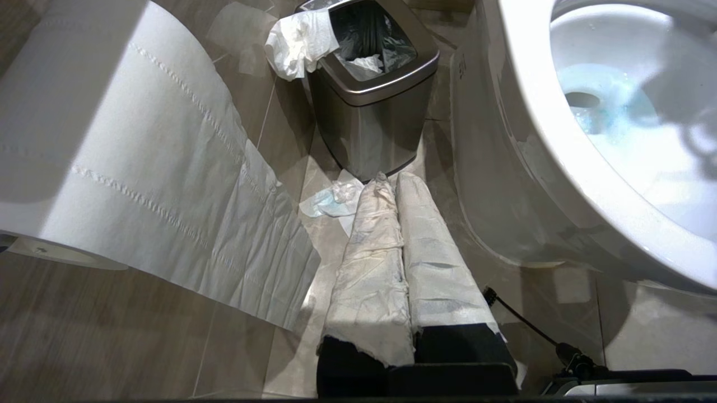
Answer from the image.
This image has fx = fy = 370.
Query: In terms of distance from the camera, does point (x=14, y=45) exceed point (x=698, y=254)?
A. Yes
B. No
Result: B. No
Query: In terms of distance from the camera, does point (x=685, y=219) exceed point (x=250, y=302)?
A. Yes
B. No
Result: A. Yes
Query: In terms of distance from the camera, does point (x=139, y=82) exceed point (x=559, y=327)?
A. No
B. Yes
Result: A. No
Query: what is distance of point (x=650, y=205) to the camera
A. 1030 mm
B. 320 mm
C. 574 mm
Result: B. 320 mm
